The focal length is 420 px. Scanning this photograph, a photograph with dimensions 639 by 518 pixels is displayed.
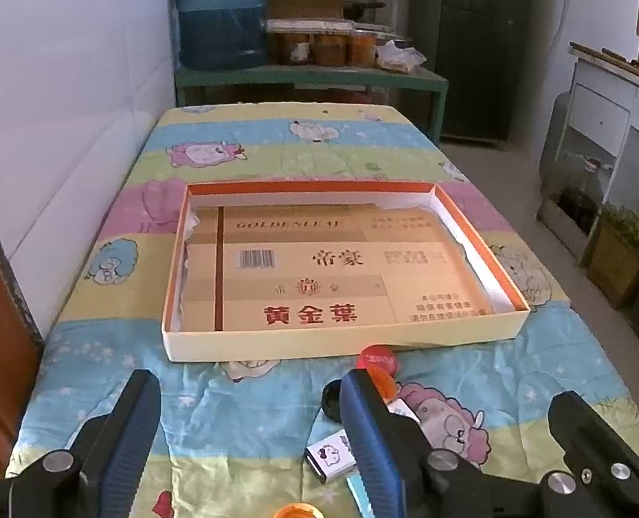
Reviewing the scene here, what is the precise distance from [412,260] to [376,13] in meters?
2.243

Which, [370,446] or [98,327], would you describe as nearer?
[370,446]

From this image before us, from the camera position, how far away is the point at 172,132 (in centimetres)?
68.3

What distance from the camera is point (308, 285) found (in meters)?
0.374

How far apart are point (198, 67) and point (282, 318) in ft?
3.260

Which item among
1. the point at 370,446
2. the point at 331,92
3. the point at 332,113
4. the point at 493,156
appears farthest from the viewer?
the point at 493,156

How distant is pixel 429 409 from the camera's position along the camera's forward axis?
28.2 centimetres

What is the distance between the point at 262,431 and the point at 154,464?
0.241 feet

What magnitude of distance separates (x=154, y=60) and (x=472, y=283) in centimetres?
74.7

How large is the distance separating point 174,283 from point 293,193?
198 mm

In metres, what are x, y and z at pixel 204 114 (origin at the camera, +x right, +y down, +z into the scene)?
(-0.219, -0.288, 0.774)

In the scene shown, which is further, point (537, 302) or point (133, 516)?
point (537, 302)

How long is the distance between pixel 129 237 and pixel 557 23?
8.265ft

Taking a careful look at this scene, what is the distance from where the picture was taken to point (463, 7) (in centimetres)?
185.4

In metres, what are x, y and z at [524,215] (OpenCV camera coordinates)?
(0.907, -0.193, 1.692)

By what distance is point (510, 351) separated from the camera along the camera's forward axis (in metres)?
0.334

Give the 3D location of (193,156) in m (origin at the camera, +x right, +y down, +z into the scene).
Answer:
(-0.185, -0.155, 0.598)

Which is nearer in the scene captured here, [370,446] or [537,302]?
[370,446]

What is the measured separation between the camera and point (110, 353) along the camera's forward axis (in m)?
0.290

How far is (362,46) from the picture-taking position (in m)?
1.176

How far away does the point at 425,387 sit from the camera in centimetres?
29.9

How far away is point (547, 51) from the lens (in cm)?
199.3

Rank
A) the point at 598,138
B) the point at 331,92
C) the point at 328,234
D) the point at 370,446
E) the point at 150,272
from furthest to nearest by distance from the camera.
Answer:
the point at 331,92
the point at 598,138
the point at 328,234
the point at 150,272
the point at 370,446
